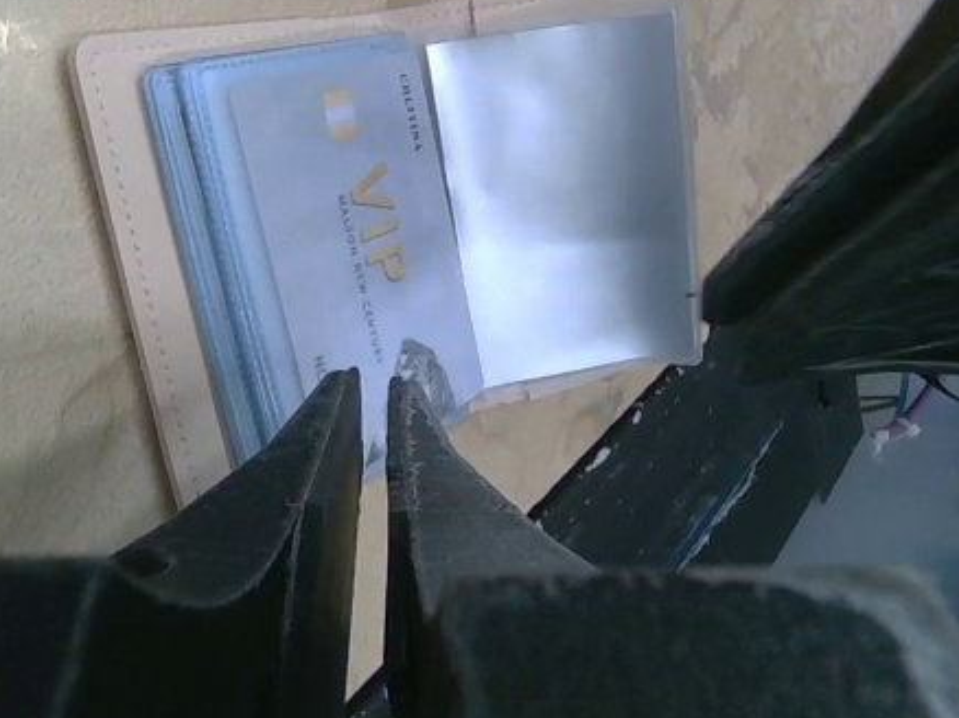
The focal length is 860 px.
Ignoring sideways offset, the pale silver VIP card at (340, 147) is ahead of the fingertips along the gripper's axis by 57 millimetres.
Compared with the jaws, the beige-tan bifold card holder at (436, 193) is off to the right.
Along where the gripper points, the separation between its tips and the beige-tan bifold card holder at (436, 193) is 65 millimetres.
